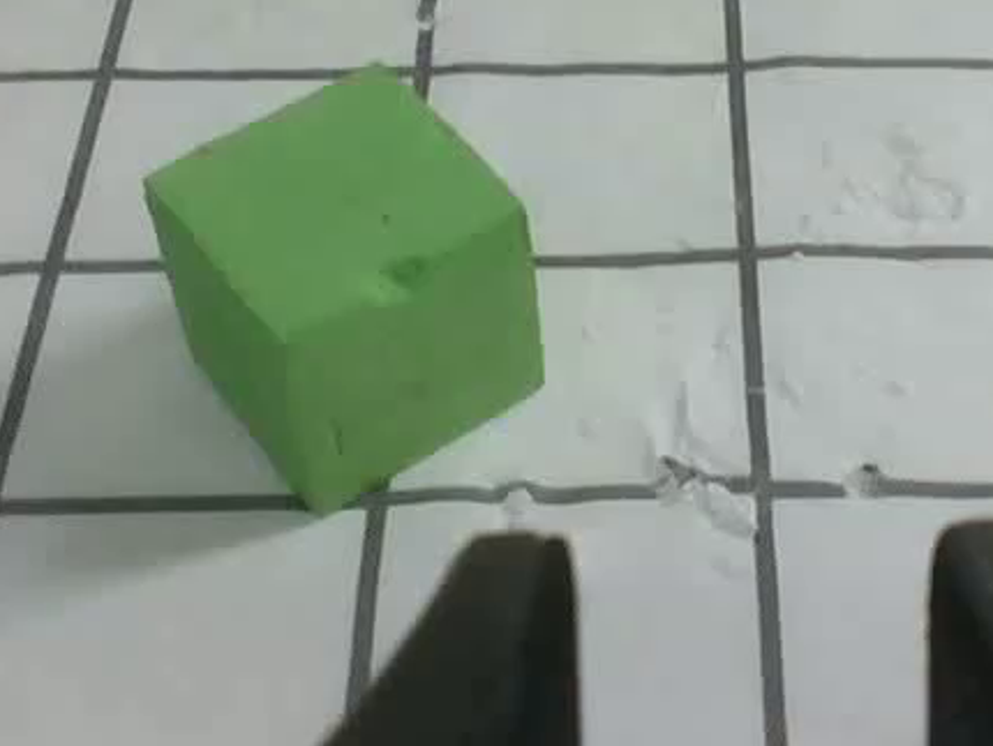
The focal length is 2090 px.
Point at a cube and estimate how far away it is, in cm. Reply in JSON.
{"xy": [347, 250], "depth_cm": 24.6}
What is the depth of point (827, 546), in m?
0.259
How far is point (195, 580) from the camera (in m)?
0.255
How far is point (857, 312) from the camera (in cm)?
28.7
